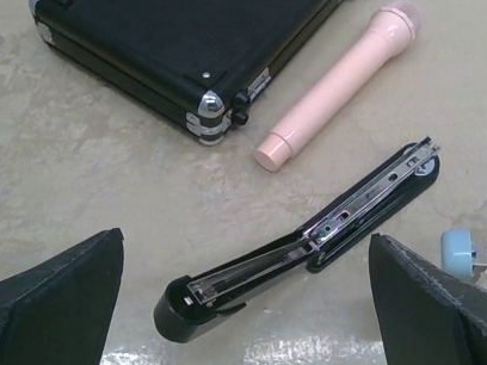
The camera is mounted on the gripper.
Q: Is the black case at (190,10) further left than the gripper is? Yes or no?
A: yes
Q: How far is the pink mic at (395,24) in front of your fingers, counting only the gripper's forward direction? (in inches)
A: 12.7 in
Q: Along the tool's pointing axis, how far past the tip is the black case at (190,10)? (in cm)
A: 29.5 cm
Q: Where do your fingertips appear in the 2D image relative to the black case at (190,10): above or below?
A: below
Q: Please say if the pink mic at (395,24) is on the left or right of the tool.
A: right
